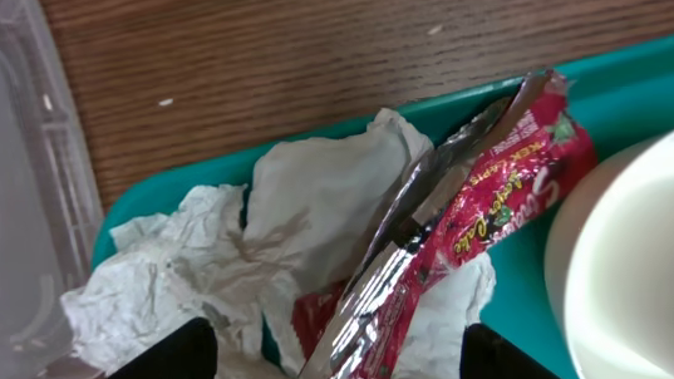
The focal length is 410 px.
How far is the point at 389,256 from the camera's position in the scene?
0.131m

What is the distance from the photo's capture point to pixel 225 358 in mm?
167

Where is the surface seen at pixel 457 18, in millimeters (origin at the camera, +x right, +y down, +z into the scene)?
(50, -71, 168)

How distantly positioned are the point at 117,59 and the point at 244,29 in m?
0.061

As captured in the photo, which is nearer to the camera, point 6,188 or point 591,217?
point 591,217

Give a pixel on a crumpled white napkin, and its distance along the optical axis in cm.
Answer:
[301, 207], 15.1 cm

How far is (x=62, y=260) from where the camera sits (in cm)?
19.4

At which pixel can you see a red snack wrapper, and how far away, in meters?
(465, 231), 0.139 meters

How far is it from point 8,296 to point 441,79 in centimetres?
23.1

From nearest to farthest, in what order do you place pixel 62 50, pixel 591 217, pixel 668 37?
pixel 591 217
pixel 668 37
pixel 62 50

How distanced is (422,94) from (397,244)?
0.240 ft

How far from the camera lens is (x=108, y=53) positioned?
0.609ft

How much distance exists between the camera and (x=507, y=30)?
167 millimetres

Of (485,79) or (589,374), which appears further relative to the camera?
(485,79)

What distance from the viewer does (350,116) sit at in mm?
177

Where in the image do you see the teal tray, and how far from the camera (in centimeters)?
(640, 82), 15.8 centimeters

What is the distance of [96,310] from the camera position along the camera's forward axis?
0.164m

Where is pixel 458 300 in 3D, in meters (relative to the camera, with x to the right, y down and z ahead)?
(0.050, 0.045, 0.165)

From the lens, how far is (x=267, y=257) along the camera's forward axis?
149mm

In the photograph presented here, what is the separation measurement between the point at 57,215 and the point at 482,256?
0.193 meters
